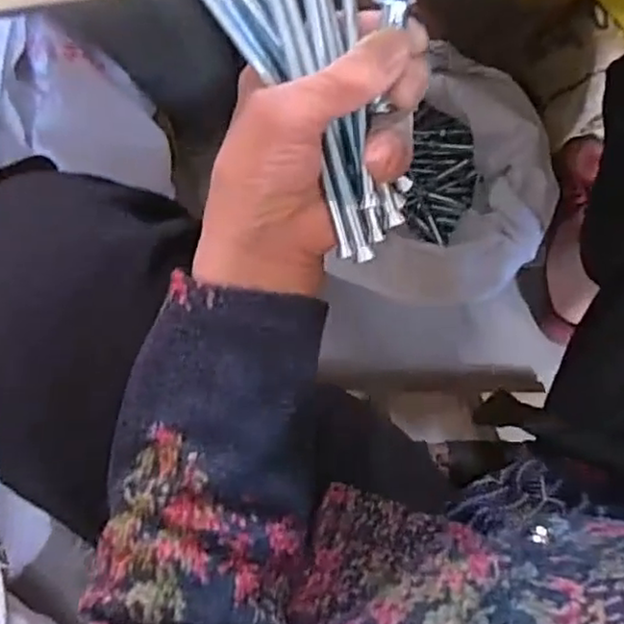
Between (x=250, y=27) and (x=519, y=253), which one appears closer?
(x=250, y=27)

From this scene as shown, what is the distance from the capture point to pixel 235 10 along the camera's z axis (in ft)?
0.911

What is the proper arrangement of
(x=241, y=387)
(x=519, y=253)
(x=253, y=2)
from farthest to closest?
(x=519, y=253)
(x=241, y=387)
(x=253, y=2)

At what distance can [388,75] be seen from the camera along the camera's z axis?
0.874ft

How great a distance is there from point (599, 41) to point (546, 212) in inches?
7.73

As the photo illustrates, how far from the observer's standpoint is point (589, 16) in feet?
2.131

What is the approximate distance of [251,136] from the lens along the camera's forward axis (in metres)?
0.269

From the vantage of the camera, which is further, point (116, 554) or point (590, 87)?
point (590, 87)

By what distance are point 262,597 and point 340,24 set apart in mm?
264

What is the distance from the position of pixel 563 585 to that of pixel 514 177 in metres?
0.431

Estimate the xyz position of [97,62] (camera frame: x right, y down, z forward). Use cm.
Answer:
(-19.3, -22.6, 59.4)

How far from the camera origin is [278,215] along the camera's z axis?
0.940 feet

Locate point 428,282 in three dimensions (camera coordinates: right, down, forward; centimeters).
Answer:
(11.1, -3.0, 63.2)

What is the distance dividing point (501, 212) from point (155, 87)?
376 millimetres

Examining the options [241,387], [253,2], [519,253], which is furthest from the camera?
[519,253]

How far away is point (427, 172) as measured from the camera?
0.761 m

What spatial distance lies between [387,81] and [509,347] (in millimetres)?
565

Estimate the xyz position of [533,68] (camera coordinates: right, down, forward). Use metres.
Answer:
(0.231, -0.255, 0.670)

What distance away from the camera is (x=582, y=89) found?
27.10 inches

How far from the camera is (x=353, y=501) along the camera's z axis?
380mm

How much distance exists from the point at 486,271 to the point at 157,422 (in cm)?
40.7

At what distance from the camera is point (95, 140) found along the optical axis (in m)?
0.597
